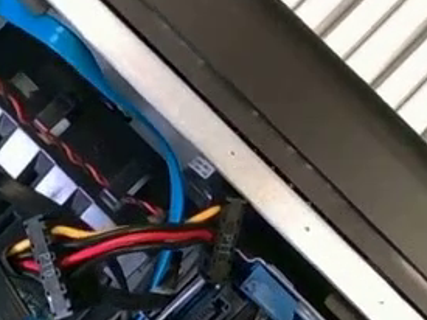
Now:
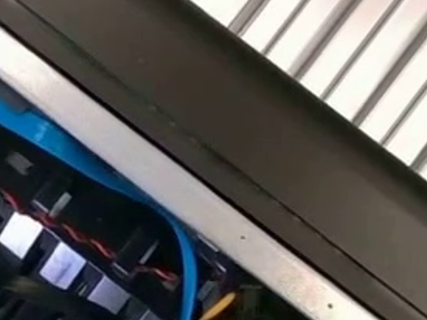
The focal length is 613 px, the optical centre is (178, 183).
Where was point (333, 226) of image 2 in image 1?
[319, 153]
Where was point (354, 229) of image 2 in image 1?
[339, 159]
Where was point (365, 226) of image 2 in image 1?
[349, 157]
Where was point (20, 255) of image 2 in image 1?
[14, 175]
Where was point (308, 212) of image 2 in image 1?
[297, 137]
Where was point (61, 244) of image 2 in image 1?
[55, 168]
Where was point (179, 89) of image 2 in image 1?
[190, 8]
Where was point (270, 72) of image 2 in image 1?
[278, 6]
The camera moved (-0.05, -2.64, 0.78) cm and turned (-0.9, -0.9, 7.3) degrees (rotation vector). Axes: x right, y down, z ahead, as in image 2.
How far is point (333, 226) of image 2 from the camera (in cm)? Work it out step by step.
Match in image 1: (319, 153)
Lens distortion: small
Corrected for the turn = (319, 153) rotated by (0.9, 0.9, -7.3) degrees = (324, 125)
Parallax in y = 125 − 226 = -101 px
Pixels from centre = 125 − 183 = -58 px
Depth = (focal length × move down − pixels from centre × move ahead) ÷ parallax = (613 × (-2.64) − (-58) × 0.78) ÷ (-101) = (-1618.32 − (-45.24)) ÷ (-101) = -1573.08 ÷ (-101) = 15.6 cm
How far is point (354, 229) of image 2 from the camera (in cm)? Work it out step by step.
Match in image 1: (339, 159)
Lens distortion: small
Corrected for the turn = (339, 159) rotated by (0.9, 0.9, -7.3) degrees = (344, 128)
Parallax in y = 128 − 229 = -101 px
Pixels from centre = 128 − 183 = -55 px
Depth = (focal length × move down − pixels from centre × move ahead) ÷ parallax = (613 × (-2.64) − (-55) × 0.78) ÷ (-101) = (-1618.32 − (-42.9)) ÷ (-101) = -1575.42 ÷ (-101) = 15.6 cm
